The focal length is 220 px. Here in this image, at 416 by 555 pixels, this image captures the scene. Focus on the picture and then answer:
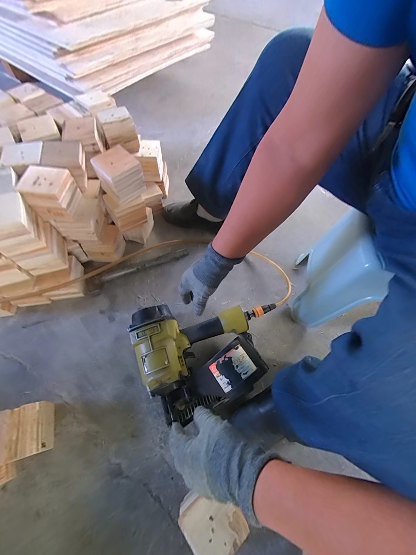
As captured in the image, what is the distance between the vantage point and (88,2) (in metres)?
0.936

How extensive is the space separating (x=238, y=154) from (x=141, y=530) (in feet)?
2.827

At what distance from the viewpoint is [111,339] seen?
2.051 feet

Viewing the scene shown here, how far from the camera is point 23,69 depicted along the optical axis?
104.7 centimetres

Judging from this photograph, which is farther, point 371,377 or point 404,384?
point 371,377

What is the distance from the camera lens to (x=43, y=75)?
94.3 cm

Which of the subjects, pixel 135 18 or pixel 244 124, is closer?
pixel 244 124

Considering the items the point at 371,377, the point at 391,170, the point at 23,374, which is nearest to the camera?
the point at 371,377

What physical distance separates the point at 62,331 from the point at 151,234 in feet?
1.343

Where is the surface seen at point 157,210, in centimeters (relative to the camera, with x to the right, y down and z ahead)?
(-18.9, -25.2, 82.6)

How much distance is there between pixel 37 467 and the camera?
19.17 inches

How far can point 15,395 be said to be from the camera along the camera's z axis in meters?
0.549

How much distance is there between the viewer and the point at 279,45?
40.5cm

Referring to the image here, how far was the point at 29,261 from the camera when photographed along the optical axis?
0.544 m

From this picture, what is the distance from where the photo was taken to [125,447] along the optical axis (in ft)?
1.684

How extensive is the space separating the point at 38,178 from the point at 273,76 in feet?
1.804

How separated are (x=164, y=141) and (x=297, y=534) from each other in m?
1.237

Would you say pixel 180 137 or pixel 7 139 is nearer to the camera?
pixel 7 139

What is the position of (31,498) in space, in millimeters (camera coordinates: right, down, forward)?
(-372, 467, 465)

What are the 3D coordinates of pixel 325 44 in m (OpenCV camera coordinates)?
(0.120, -0.239, 0.226)

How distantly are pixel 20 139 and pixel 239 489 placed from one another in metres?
0.937

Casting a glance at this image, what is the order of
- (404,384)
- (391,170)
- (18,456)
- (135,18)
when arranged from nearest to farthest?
(404,384), (391,170), (18,456), (135,18)

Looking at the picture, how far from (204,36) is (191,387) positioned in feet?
6.025
